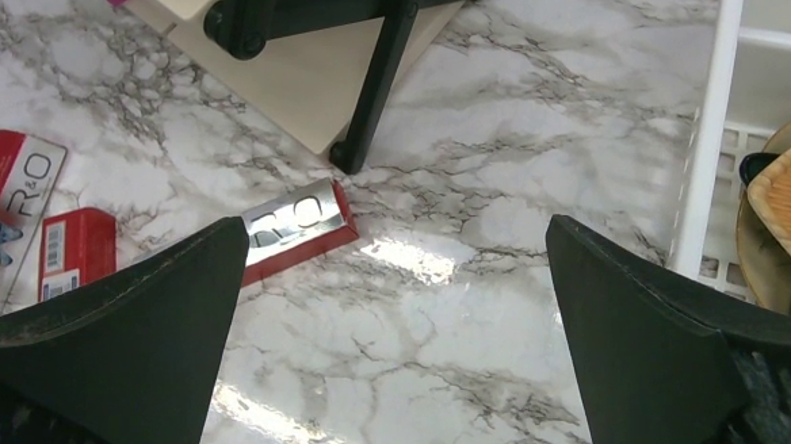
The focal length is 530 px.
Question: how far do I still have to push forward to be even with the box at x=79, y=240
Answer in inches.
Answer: approx. 6.6 in

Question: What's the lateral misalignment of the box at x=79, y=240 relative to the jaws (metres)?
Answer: 0.292 m to the left

